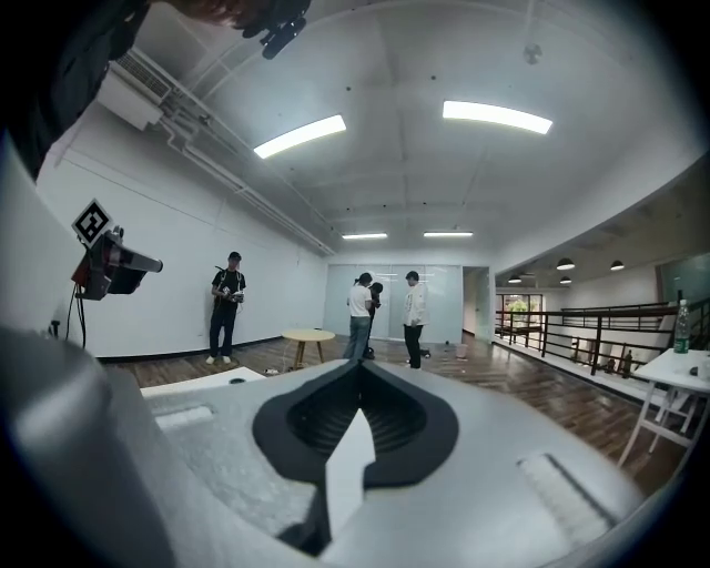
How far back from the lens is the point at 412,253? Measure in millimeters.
4738 millimeters
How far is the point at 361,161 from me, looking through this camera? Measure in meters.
2.649 meters
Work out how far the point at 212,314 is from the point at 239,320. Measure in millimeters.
642 millimeters
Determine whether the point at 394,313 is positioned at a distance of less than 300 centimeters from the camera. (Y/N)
N
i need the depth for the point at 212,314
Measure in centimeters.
197.4 centimeters
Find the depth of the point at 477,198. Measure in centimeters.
317.4 centimeters
